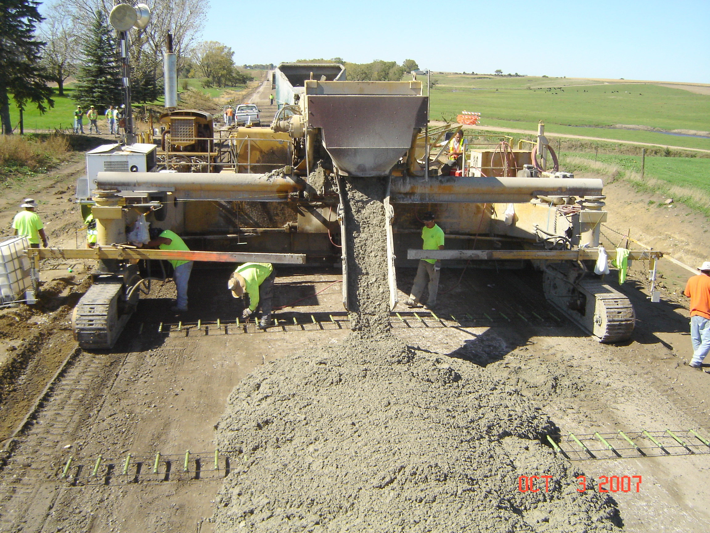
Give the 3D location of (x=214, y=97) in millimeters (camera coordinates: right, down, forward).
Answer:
(-13133, -15716, 54312)

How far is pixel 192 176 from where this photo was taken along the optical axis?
838 centimetres

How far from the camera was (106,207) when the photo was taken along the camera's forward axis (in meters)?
7.86

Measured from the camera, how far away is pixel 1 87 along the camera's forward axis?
23.3 metres

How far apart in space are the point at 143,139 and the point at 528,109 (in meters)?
54.6

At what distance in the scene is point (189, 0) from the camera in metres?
44.1

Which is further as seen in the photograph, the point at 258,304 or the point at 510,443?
the point at 258,304

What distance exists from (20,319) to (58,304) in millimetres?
787

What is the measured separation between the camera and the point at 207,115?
14367 millimetres

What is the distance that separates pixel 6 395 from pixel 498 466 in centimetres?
525

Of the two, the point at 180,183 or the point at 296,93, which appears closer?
the point at 180,183

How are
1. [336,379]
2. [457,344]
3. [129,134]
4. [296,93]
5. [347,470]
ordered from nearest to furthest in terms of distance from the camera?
1. [347,470]
2. [336,379]
3. [457,344]
4. [296,93]
5. [129,134]

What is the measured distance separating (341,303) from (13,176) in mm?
15097

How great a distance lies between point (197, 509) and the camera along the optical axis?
478cm

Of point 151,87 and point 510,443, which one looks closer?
point 510,443

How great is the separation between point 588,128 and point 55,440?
45778mm

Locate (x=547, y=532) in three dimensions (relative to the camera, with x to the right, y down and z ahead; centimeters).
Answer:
(143, 197, 433)

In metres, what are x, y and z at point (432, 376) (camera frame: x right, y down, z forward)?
(0.79, 1.13, 5.98)

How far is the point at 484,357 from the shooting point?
298 inches

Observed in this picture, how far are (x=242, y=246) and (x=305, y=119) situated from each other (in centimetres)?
364

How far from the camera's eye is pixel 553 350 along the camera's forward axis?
26.2 ft

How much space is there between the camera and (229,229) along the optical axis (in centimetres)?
1060

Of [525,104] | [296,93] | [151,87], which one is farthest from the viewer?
[525,104]
